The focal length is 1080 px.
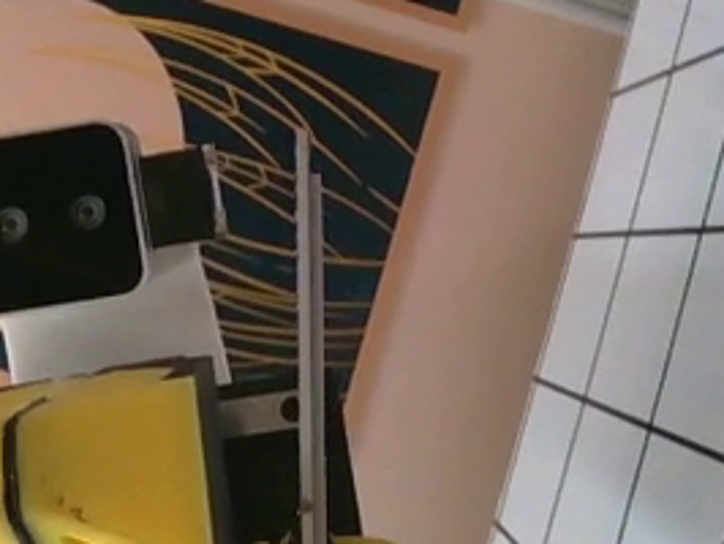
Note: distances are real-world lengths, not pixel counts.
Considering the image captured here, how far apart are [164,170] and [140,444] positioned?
0.097 metres

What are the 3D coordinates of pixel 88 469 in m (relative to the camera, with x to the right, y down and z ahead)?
(-0.042, 0.030, 0.165)

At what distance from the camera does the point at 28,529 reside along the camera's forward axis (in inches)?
6.22

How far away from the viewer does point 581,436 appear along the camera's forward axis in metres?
0.630

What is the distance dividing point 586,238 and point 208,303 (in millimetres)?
499

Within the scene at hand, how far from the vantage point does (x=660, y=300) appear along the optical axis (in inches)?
22.50

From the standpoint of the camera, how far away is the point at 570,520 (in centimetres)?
60.9

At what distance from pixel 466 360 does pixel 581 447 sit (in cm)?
19.5

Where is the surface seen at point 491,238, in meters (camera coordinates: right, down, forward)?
(0.096, -0.026, 0.815)

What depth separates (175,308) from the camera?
0.818 ft

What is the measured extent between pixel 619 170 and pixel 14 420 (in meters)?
0.574

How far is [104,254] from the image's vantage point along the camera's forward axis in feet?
0.800

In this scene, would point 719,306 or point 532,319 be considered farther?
point 532,319

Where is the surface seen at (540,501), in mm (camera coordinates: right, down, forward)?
(107, 138, 669)

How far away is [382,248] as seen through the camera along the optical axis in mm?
810

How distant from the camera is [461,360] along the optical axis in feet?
2.663

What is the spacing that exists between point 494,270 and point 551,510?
221 millimetres

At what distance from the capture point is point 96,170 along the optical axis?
244 millimetres

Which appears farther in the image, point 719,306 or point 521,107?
point 521,107

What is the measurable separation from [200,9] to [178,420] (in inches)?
26.12
